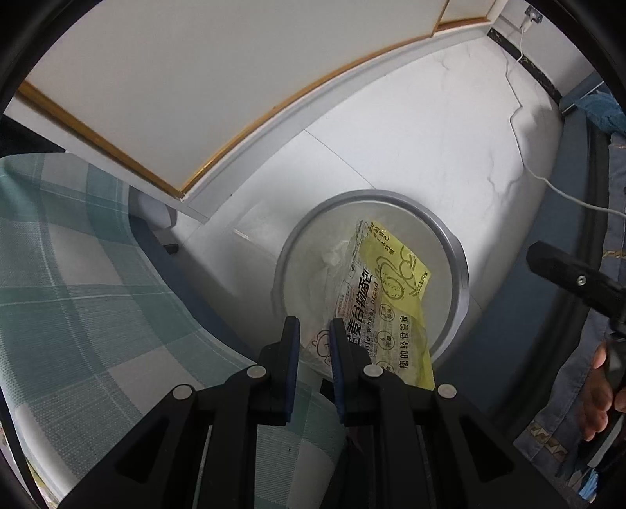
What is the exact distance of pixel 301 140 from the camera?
48.5 centimetres

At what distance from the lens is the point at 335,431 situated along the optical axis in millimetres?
212

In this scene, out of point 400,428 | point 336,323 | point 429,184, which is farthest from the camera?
point 429,184

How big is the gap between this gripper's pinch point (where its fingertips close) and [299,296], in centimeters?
12.1

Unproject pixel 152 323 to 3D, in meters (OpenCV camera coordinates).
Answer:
(-0.148, 0.052, 0.184)

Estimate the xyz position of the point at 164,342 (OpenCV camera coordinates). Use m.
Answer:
(-0.131, 0.067, 0.178)

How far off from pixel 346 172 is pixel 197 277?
389mm

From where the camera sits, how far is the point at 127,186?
0.866 ft

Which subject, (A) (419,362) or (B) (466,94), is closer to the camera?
(A) (419,362)

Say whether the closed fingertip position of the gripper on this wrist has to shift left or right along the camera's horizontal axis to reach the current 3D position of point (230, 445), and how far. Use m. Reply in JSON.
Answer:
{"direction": "left", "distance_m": 0.020}

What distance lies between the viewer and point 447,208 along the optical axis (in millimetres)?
466

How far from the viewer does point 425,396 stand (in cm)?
6.8

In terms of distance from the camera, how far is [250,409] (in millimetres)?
63

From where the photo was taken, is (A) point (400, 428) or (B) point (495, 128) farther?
(B) point (495, 128)

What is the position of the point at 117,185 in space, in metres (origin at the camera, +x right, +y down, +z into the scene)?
(-0.275, -0.116, 0.244)

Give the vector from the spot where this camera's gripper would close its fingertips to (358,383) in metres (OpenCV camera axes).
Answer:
(0.016, 0.005, -0.055)

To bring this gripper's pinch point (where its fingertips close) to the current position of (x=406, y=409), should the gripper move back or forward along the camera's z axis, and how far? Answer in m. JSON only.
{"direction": "back", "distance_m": 0.072}

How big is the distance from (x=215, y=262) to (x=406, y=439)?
0.492 m

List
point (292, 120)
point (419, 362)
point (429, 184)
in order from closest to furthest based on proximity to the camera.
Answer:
point (419, 362)
point (292, 120)
point (429, 184)

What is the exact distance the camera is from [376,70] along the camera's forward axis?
0.443m

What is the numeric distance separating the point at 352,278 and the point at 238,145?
1.109ft

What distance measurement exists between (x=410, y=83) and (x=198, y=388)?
787mm

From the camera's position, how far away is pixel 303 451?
16.2 cm

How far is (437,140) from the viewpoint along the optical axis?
477 millimetres

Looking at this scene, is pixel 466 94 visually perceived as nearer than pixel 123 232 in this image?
No

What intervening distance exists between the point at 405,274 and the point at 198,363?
7.84 inches

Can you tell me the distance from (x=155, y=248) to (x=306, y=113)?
0.392 metres
